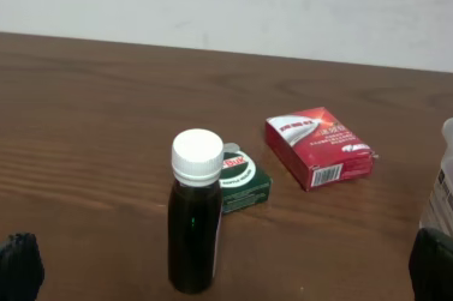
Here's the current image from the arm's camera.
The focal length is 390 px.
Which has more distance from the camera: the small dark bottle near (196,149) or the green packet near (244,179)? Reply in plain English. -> Of the pair the green packet near (244,179) and the small dark bottle near (196,149), the one farther out is the green packet.
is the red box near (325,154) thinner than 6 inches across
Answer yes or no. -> Yes
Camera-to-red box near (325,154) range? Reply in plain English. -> The depth of the red box near (325,154) is 14 inches.
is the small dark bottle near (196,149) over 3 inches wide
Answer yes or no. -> No
